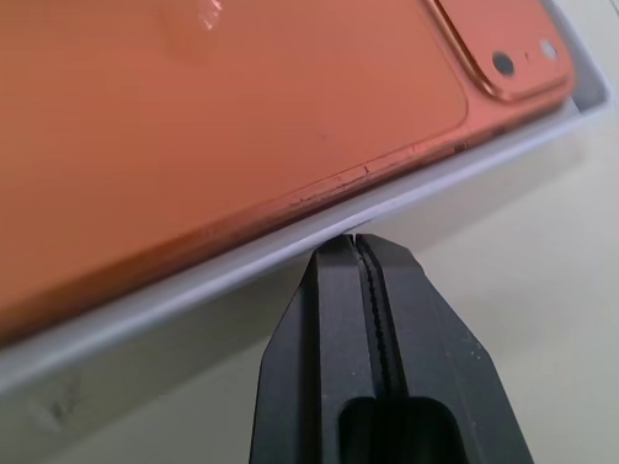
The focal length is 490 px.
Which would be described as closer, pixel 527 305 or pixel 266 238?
pixel 266 238

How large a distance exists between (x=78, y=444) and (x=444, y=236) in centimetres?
9.2

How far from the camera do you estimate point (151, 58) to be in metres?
0.085

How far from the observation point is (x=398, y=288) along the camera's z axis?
0.238 feet

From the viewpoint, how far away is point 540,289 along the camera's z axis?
0.130 meters

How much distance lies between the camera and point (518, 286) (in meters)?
0.127

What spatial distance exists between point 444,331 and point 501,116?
2.59 inches

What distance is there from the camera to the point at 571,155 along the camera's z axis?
156 millimetres

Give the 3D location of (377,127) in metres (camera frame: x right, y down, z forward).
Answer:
(0.014, -0.021, 0.097)

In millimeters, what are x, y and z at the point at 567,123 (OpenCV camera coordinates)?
(72, -30, 134)

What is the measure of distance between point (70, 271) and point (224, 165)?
2.9cm

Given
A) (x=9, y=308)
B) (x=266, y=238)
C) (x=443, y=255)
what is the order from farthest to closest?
(x=443, y=255) > (x=266, y=238) > (x=9, y=308)

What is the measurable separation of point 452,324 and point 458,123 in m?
0.054

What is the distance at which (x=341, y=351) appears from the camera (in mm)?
63

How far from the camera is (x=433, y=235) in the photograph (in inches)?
4.83

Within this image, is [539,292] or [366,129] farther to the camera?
[539,292]

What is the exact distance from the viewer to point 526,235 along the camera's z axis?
0.443 ft

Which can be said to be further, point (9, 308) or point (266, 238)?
point (266, 238)

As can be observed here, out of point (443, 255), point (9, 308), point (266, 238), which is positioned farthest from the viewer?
point (443, 255)

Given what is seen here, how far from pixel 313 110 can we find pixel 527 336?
79mm

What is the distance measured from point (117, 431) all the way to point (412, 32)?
103mm

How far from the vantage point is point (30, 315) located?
6.8cm

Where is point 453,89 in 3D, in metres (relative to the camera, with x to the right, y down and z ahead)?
(0.033, -0.032, 0.109)
